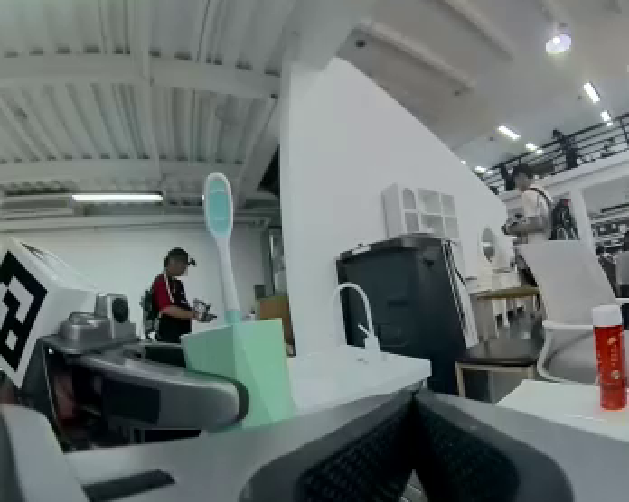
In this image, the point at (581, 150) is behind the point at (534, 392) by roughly 10.7 ft.
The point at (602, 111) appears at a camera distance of 10.5 ft.
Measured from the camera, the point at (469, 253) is 10.4 ft away.
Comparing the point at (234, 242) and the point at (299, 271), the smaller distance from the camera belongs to the point at (299, 271).
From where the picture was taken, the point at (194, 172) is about 11.3 ft away.
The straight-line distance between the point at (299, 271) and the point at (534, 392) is 4.2 ft.
